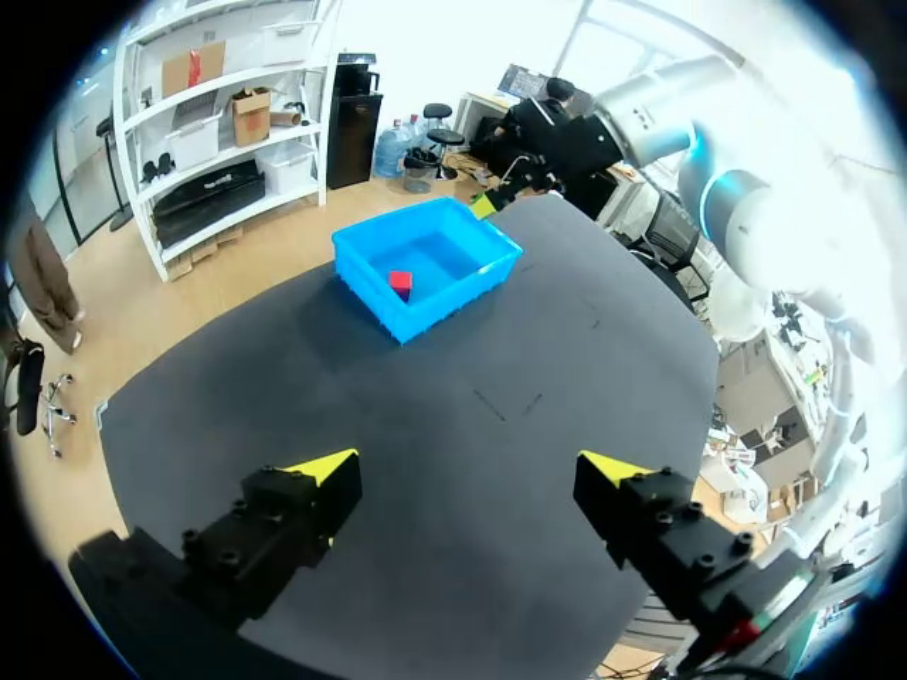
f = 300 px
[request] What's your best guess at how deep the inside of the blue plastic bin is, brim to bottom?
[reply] Roughly 6.8 centimeters
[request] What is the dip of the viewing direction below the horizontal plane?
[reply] Roughly 52 deg
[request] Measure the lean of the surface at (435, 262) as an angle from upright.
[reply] Roughly 88 deg
